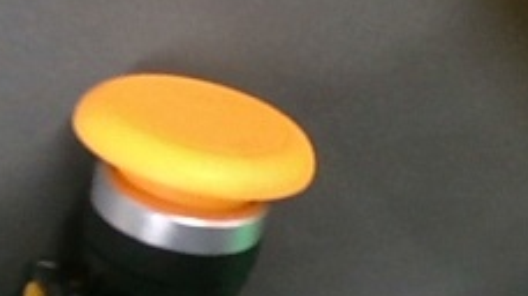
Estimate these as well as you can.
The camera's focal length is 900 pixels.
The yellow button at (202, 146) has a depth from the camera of 13.3 centimetres.
